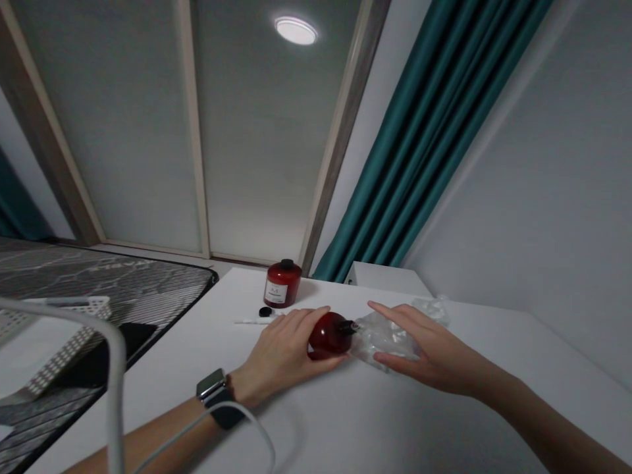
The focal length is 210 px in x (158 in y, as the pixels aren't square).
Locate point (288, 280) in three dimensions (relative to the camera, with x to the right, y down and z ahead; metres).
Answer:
(-0.056, 0.122, 0.440)

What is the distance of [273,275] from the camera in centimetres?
43.4

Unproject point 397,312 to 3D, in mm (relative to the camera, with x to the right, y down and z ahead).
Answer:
(111, 136, 272)

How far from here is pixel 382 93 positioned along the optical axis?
2.990ft

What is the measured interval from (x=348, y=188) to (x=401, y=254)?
67.4cm

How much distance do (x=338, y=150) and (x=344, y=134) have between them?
0.093 metres

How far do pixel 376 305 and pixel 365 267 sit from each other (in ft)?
3.290

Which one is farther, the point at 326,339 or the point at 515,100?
the point at 515,100

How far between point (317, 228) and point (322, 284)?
85.7 cm

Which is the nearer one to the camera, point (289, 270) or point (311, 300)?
point (289, 270)

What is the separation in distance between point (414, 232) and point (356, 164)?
0.610 m

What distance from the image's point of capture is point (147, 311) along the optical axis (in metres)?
0.639

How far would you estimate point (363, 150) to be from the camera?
3.422ft

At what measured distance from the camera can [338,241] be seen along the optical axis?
1.316 metres

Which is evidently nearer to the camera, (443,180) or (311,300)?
(311,300)

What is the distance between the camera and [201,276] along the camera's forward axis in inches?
32.42

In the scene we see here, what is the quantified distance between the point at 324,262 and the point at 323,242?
0.658 ft

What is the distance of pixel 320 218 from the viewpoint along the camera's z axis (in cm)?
134.0

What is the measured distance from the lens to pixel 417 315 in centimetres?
26.7

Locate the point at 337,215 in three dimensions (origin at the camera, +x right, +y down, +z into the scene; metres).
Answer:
(0.134, -0.172, 1.243)

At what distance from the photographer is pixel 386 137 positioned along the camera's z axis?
0.914 m

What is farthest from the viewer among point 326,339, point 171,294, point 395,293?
point 171,294

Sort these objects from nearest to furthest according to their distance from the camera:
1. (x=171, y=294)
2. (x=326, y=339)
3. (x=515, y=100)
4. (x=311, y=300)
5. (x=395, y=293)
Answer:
1. (x=326, y=339)
2. (x=311, y=300)
3. (x=395, y=293)
4. (x=171, y=294)
5. (x=515, y=100)
